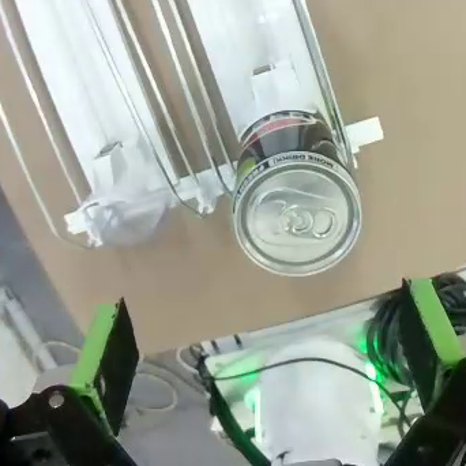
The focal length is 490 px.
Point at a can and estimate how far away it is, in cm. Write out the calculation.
Pixel: (296, 205)
Edges: (235, 192), (357, 192)
Apparent size = 357 - 235 = 122 px
Physical size ≈ 5.1 cm
Distance from the camera = focal length * physical size / apparent size = 490 * 5.1 / 122 = 20.5 cm
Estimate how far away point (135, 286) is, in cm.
39.0
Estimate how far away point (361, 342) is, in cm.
55.3
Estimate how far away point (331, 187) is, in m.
0.201
